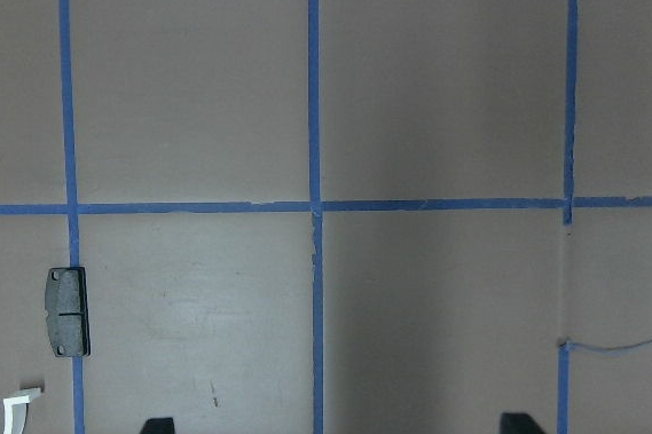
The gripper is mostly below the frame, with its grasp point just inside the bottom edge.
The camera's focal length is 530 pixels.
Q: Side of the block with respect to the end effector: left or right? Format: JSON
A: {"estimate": "left"}
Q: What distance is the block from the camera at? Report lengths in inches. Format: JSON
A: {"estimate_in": 20.5}
